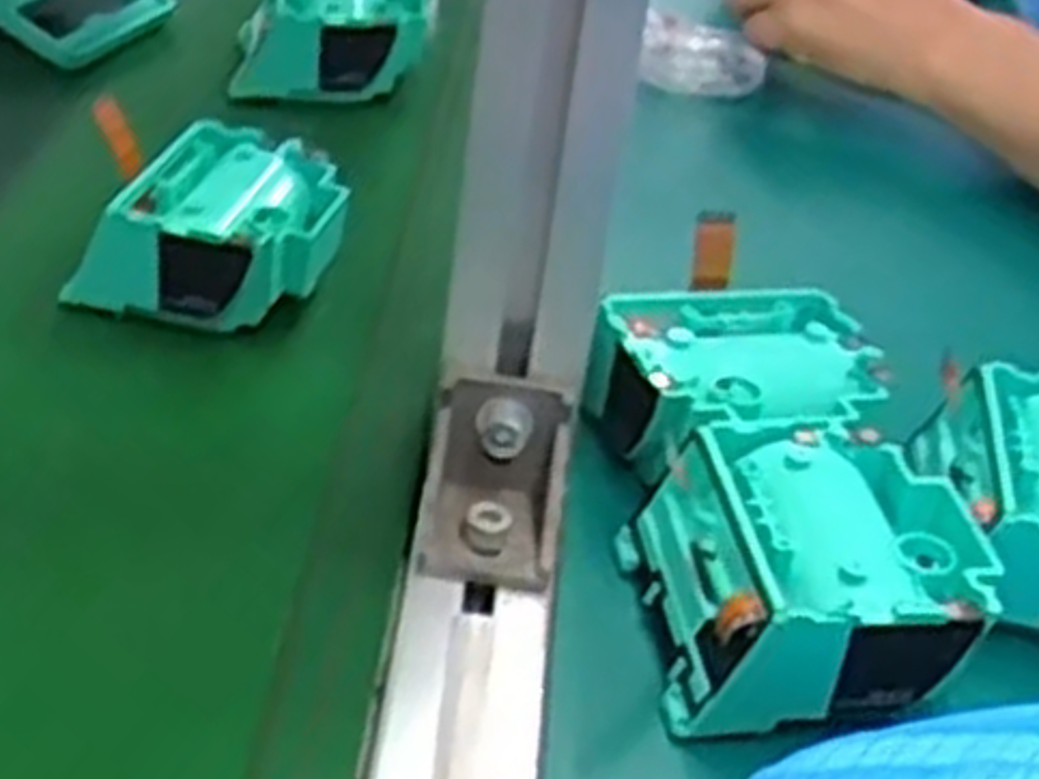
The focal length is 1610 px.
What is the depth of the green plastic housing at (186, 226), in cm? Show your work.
Edge pixels: (93, 230), (344, 230)
True size ≈ 8.4 cm
Apparent size = 344 - 93 = 251 px
Depth = focal length * true size / apparent size = 1610 * 8.4 / 251 = 53.9 cm
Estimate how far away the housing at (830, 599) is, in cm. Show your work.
Edge pixels: (618, 564), (1000, 566)
True size ≈ 9.6 cm
Apparent size = sqrt((1000 - 618)^2 + (566 - 564)^2) = 382 px
Depth = focal length * true size / apparent size = 1610 * 9.6 / 382 = 40.5 cm
